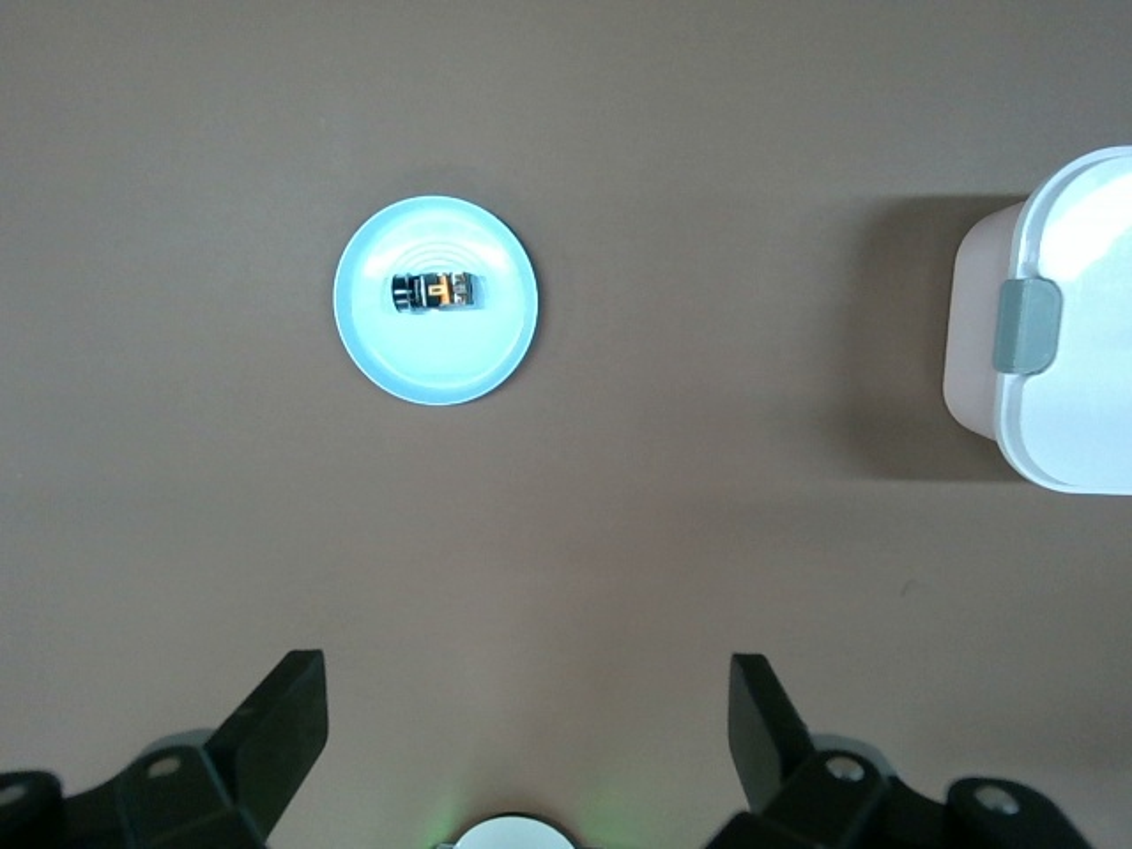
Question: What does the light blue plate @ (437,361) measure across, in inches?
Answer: About 7.4 inches across.

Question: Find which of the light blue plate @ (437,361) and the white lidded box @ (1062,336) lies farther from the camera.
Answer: The light blue plate is further.

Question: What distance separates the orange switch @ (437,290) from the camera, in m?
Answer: It's 0.599 meters away.

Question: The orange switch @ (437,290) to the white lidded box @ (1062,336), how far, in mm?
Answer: Roughly 477 millimeters in a straight line.

